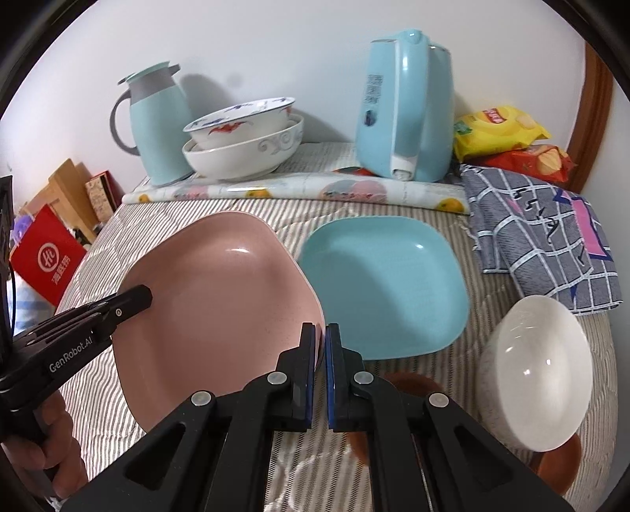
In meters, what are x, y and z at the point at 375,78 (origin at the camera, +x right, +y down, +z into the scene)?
(0.069, -0.234, 0.225)

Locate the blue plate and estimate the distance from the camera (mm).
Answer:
[386, 287], 214 mm

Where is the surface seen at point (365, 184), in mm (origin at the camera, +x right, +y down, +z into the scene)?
(54, -100, 274)

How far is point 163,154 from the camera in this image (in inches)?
13.16

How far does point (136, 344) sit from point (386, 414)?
0.562ft

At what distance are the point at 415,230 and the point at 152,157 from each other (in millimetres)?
449

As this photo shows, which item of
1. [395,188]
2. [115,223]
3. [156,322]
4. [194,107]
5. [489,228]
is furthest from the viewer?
[194,107]

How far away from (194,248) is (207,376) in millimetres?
96

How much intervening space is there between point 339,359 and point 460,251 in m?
0.219

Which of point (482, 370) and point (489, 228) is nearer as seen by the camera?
point (482, 370)

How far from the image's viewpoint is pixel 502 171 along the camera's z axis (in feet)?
0.717

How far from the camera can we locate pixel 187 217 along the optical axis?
31.5 centimetres

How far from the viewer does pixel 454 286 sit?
190 millimetres

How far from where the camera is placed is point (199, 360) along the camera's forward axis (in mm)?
140

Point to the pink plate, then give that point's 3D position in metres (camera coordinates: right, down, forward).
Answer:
(212, 299), at (-0.076, 0.022, 0.160)

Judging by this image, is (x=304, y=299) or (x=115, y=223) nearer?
(x=304, y=299)

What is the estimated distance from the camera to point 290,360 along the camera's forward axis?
8.8 centimetres

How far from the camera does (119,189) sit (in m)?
0.571

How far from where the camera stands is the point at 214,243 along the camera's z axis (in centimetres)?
17.2
